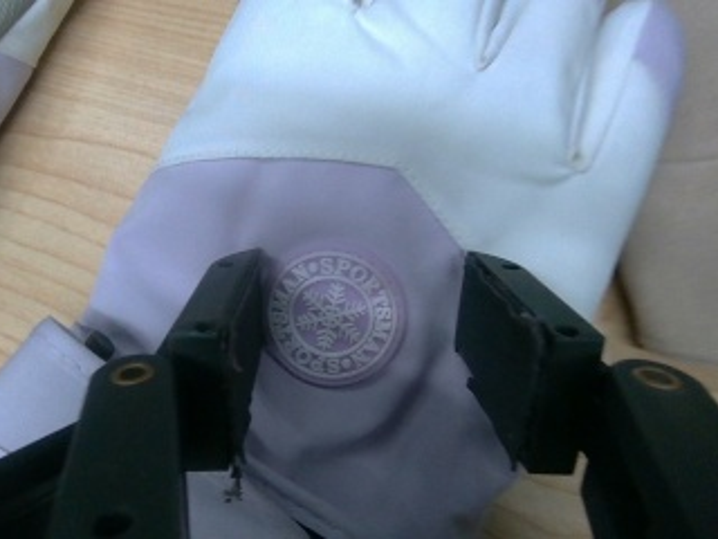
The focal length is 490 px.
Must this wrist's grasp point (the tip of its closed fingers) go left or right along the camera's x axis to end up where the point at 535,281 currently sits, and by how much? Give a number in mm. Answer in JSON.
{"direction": "right", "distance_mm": 32}

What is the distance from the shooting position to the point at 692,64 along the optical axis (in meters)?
0.149

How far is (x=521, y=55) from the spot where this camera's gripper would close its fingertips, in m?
0.072

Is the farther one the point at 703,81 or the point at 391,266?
the point at 703,81

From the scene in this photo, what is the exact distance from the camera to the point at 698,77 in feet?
0.484

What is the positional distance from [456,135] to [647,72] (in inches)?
1.91

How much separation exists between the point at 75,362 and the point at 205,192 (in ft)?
0.141

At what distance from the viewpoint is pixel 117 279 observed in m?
0.104

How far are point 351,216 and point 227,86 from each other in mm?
46

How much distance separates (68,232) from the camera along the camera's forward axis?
0.140 metres

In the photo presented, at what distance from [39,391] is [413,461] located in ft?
0.242

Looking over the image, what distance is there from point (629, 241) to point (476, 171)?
0.049m

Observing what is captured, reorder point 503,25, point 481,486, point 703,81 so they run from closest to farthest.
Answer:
point 481,486, point 503,25, point 703,81

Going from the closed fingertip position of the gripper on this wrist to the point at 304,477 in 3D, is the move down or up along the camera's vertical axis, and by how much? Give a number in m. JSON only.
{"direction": "down", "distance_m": 0.035}

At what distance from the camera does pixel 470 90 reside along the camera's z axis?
119 mm

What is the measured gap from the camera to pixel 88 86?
0.156 metres

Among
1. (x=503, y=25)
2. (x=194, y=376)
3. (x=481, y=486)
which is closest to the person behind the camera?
(x=194, y=376)

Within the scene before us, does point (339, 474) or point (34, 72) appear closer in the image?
point (339, 474)

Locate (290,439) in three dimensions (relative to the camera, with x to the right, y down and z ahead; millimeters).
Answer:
(-14, 33, 95)

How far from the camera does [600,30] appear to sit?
127 millimetres

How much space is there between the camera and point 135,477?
0.048 meters

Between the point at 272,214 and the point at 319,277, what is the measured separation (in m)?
0.016

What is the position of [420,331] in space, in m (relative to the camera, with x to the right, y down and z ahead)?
(0.012, 0.012, 0.097)

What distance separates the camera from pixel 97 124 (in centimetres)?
15.1

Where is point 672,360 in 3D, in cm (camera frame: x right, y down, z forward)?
(7.9, 2.3, 13.0)

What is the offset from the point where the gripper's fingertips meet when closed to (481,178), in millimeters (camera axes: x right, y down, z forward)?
(30, -28, 4)

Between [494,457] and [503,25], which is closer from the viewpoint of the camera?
[494,457]
